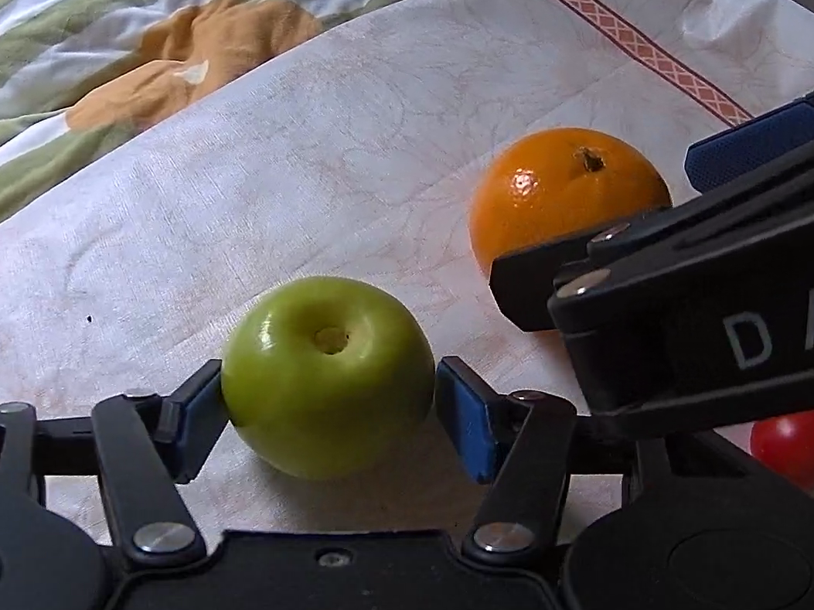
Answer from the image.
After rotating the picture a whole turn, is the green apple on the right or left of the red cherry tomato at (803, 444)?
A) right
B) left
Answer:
B
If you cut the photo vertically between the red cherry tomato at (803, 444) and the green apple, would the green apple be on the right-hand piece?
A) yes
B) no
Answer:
B
